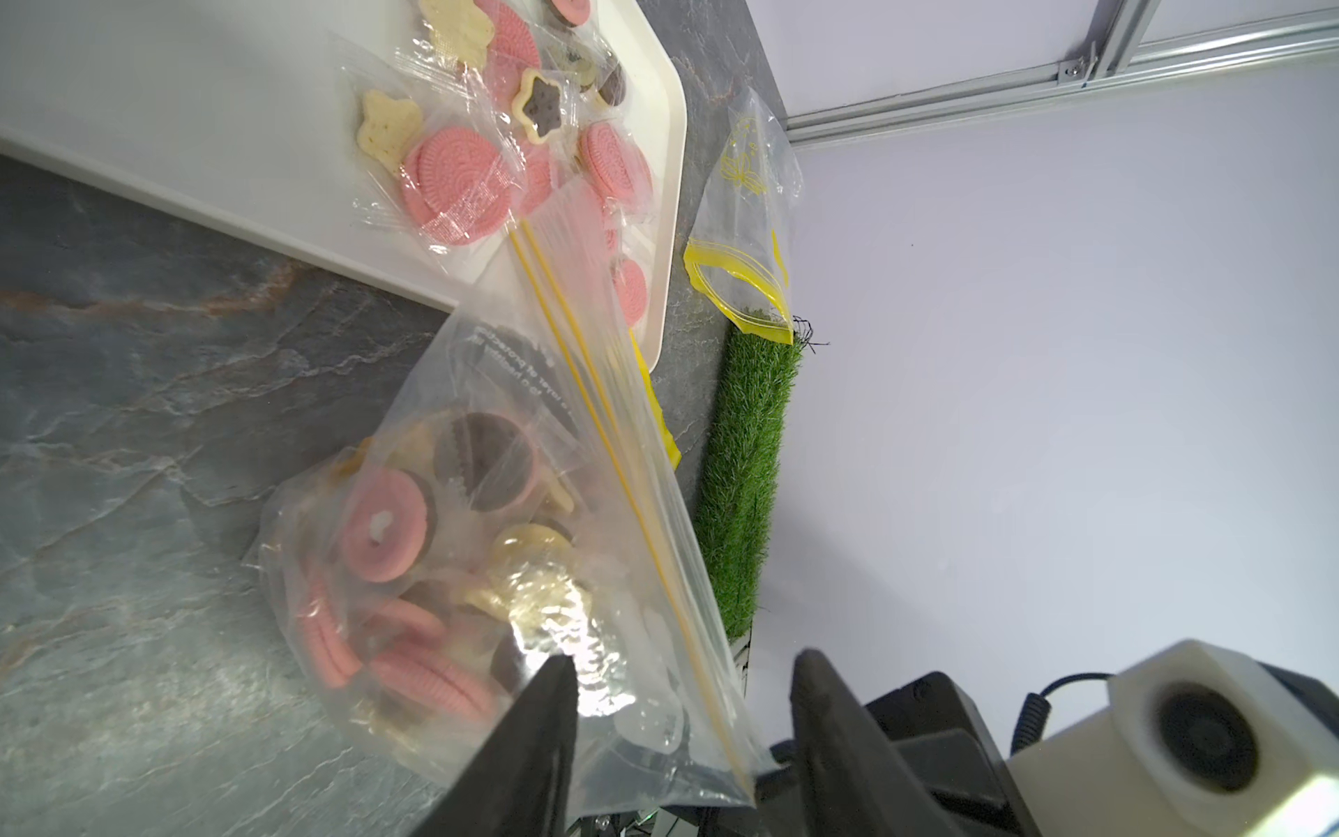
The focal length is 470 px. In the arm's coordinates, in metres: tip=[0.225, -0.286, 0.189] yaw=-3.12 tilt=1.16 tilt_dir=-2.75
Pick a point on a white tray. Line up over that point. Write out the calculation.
White tray: pixel (183, 102)
Spot straight below the gripper: (244, 538)
Gap right in the picture ≈ -0.004 m
Gap up in the picture ≈ 0.132 m
Picture right, in the arm's axes = (cos(yaw), sin(yaw)) = (cos(-3.12), sin(-3.12)) = (-1.000, -0.022)
Picture up, in the arm's axes = (-sin(yaw), cos(yaw)) = (0.022, -1.000)
Move = gap right * picture right + gap up * picture up = -0.004 * (-1.000, -0.022) + 0.132 * (0.022, -1.000) = (0.007, -0.132) m
Target = tip + move = (0.225, -0.286) + (0.007, -0.132) = (0.232, -0.418) m
Distance to move = sqrt(0.007^2 + (-0.132)^2) = 0.132 m
Lined up to begin with (within 0.02 m)? 0.132 >= 0.02, so no
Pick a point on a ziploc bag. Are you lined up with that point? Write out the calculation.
Ziploc bag: pixel (736, 248)
Spot straight below the gripper: (244, 538)
Gap right in the picture ≈ 0.368 m
Gap up in the picture ≈ 0.149 m
Picture right, in the arm's axes = (cos(yaw), sin(yaw)) = (cos(-3.12), sin(-3.12)) = (-1.000, -0.022)
Picture up, in the arm's axes = (-sin(yaw), cos(yaw)) = (0.022, -1.000)
Move = gap right * picture right + gap up * picture up = 0.368 * (-1.000, -0.022) + 0.149 * (0.022, -1.000) = (-0.365, -0.157) m
Target = tip + move = (0.225, -0.286) + (-0.365, -0.157) = (-0.140, -0.443) m
Distance to move = sqrt((-0.365)^2 + (-0.157)^2) = 0.397 m
Lined up (within 0.02 m)? 0.397 >= 0.02, so no
